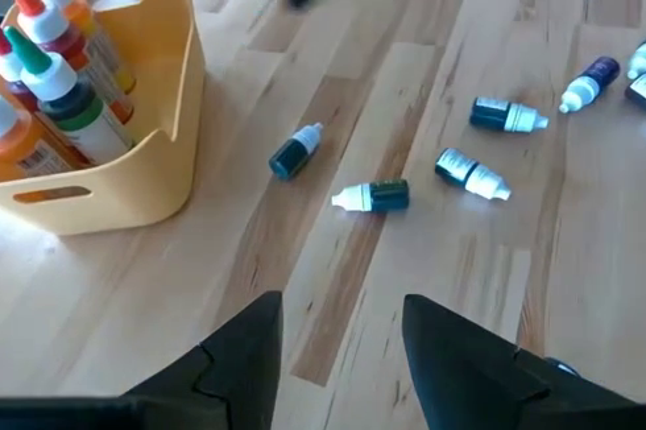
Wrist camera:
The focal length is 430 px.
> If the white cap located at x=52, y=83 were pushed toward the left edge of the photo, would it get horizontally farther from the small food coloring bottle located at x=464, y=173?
yes
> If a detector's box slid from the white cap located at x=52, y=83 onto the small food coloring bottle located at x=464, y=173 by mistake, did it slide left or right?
right
